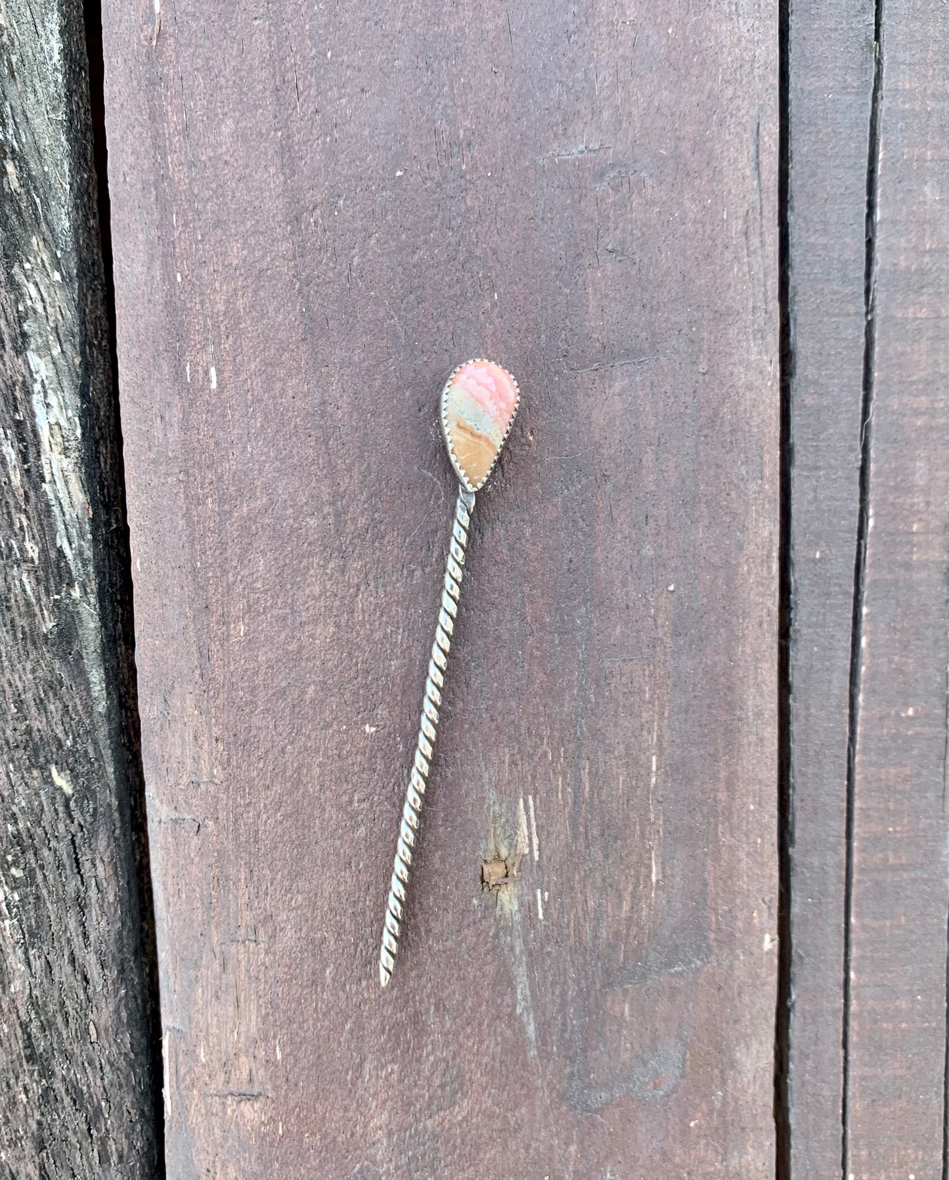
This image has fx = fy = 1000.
viewer distance to the silver bezel setting at (445, 424) ... 0.19 m
camera depth of the twisted silver wire shaft at (425, 735) ... 0.19 m
the spot at pixel (303, 767) depth value ... 0.19 m
3D distance between the silver jewelry at (473, 463) and the silver bezel setting at (445, 424) ... 0.01 m
the silver jewelry at (473, 463) distance from lens ... 0.19 m
viewer distance to the pink and orange gemstone at (477, 418) ... 0.18 m
sensor-to-spot at pixel (491, 197) distance ... 0.19 m
